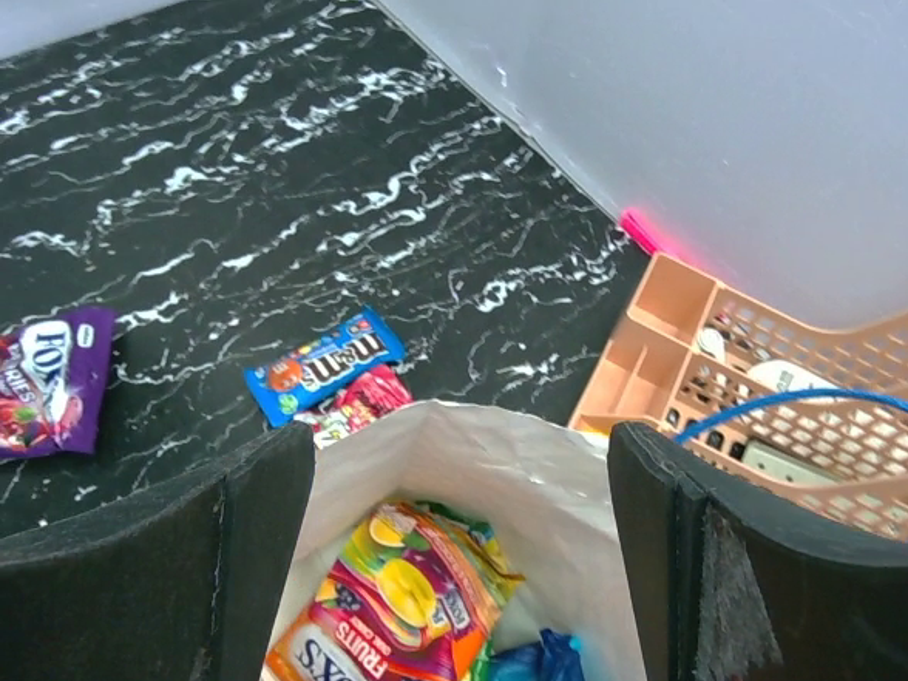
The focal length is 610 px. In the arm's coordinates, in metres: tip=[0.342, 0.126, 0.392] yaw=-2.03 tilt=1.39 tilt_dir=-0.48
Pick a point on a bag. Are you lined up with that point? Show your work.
Bag: pixel (527, 474)
Where the gripper would land if lowered vertically: (417, 602)
Gap right in the picture ≈ 0.048 m
Gap up in the picture ≈ 0.041 m
Picture right, in the arm's axes = (cos(yaw), sin(yaw)) = (cos(-2.03), sin(-2.03)) = (-0.443, -0.896)
Picture up, in the arm's axes = (-sin(yaw), cos(yaw)) = (0.896, -0.443)
Move = gap right × picture right + gap up × picture up = 0.048 × (-0.443, -0.896) + 0.041 × (0.896, -0.443) = (0.015, -0.061) m
Target = tip + move = (0.342, 0.126) + (0.015, -0.061) = (0.357, 0.065) m
Length of the move = √(0.015² + (-0.061)²) = 0.063 m
Lined up (within 0.02 m)? 0.063 ≥ 0.02, so no
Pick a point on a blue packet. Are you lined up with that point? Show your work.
Blue packet: pixel (303, 377)
Where the gripper would land if lowered vertically: (417, 602)
Gap right in the picture ≈ -0.106 m
Gap up in the picture ≈ 0.190 m
Picture right, in the arm's axes = (cos(yaw), sin(yaw)) = (cos(-2.03), sin(-2.03)) = (-0.443, -0.896)
Picture up, in the arm's axes = (-sin(yaw), cos(yaw)) = (0.896, -0.443)
Move = gap right × picture right + gap up × picture up = -0.106 × (-0.443, -0.896) + 0.190 × (0.896, -0.443) = (0.217, 0.011) m
Target = tip + move = (0.342, 0.126) + (0.217, 0.011) = (0.559, 0.137) m
Length of the move = √(0.217² + 0.011²) = 0.217 m
Lined up (within 0.02 m)? 0.217 ≥ 0.02, so no
